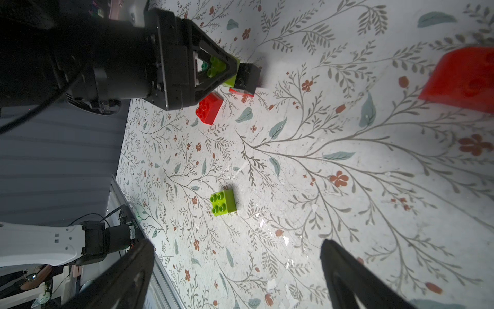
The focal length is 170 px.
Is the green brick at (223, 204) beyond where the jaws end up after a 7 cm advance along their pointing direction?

Yes.

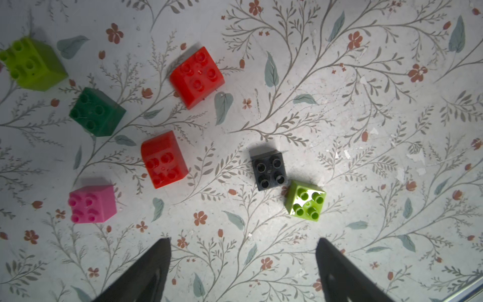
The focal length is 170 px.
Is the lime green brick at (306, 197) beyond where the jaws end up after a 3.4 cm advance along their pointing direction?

Yes.

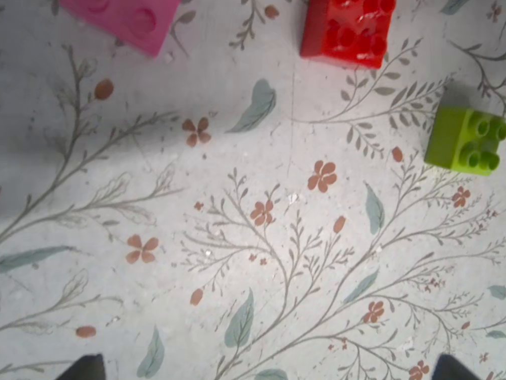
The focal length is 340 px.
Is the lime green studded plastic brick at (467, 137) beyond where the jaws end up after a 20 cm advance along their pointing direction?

No.

